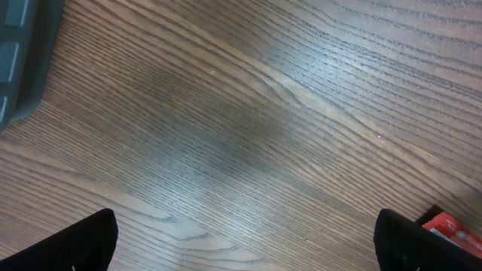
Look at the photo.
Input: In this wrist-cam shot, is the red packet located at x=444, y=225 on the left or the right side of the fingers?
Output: right
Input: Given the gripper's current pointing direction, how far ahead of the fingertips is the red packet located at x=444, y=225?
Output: around 9.0 centimeters
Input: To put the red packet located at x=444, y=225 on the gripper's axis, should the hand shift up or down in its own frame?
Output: down
